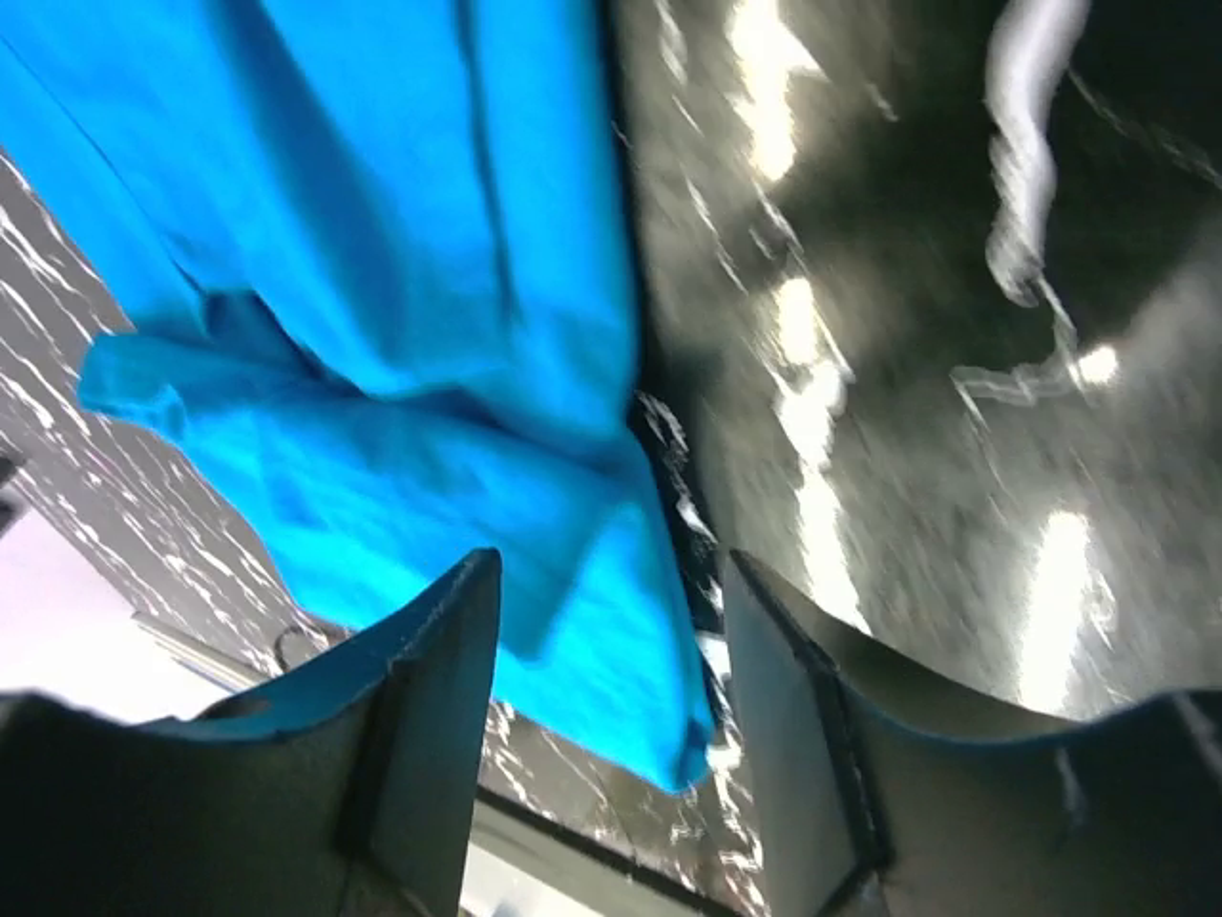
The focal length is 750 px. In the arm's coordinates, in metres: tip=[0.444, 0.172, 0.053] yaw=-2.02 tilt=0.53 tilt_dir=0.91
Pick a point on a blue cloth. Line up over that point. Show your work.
Blue cloth: pixel (346, 211)
Spot straight below the gripper: (702, 437)
Gap right in the image ≈ -0.075 m
Gap up in the image ≈ 0.048 m
Image right, in the arm's axes = (cos(yaw), sin(yaw)) = (cos(-2.02), sin(-2.02)) = (-0.434, -0.901)
Image up, in the arm's axes = (-sin(yaw), cos(yaw)) = (0.901, -0.434)
Move = gap right × image right + gap up × image up = -0.075 × (-0.434, -0.901) + 0.048 × (0.901, -0.434) = (0.076, 0.047) m
Goal = tip + move = (0.444, 0.172) + (0.076, 0.047) = (0.520, 0.219) m
Length of the move = √(0.076² + 0.047²) = 0.089 m
Lined up before the move (within 0.02 m)? 0.089 ≥ 0.02, so no
